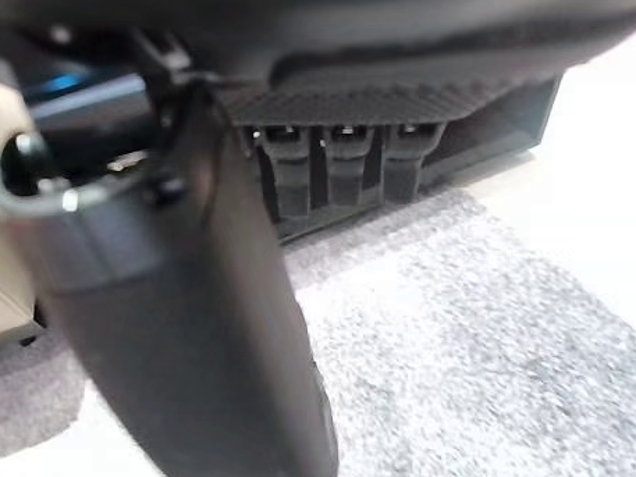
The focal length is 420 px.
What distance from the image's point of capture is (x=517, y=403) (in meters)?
0.445

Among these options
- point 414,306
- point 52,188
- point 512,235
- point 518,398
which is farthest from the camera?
point 512,235

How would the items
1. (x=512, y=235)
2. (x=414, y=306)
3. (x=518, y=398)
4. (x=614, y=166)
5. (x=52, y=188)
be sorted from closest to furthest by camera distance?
1. (x=52, y=188)
2. (x=518, y=398)
3. (x=414, y=306)
4. (x=512, y=235)
5. (x=614, y=166)

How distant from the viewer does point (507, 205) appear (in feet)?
2.085

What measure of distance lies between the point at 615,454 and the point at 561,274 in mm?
211

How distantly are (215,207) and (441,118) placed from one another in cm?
5.1

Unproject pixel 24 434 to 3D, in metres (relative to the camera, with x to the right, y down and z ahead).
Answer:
(-0.345, 0.230, 0.483)

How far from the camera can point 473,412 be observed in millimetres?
445

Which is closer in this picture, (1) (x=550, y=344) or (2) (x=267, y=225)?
(2) (x=267, y=225)

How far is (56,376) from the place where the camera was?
535mm

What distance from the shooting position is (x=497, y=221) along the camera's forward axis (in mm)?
614

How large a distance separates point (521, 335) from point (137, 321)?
1.685ft

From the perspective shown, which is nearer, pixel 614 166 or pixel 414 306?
pixel 414 306

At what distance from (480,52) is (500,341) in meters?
0.495

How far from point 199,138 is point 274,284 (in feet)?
0.103

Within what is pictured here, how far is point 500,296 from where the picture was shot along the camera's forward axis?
1.744 ft

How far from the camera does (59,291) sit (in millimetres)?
59

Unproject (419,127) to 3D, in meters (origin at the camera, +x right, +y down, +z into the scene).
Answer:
(0.025, -0.028, 0.107)

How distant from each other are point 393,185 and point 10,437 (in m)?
0.577

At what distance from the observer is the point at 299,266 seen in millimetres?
604

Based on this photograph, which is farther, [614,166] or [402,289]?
[614,166]

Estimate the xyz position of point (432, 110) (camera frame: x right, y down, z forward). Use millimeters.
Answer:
(21, -24, 80)

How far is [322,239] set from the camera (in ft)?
2.073
